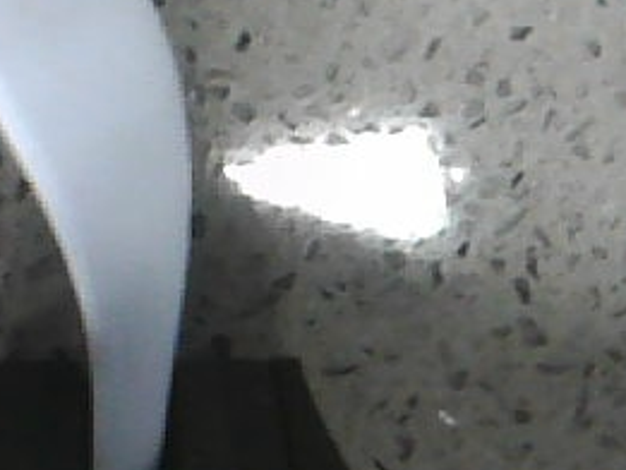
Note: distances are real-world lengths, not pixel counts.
est. distance pixel column 480, row 80 to pixel column 245, row 229: 29 millimetres
sensor-to-pixel column 497, row 75 distance: 128 millimetres
pixel column 480, row 80 camera depth: 128 millimetres
pixel column 245, row 229 range from camera: 127 millimetres
pixel column 440, row 274 distance from lens: 132 millimetres
pixel column 461, row 5 camera range: 125 millimetres
nearest pick (pixel column 63, row 145, pixel column 233, row 63): pixel column 63, row 145
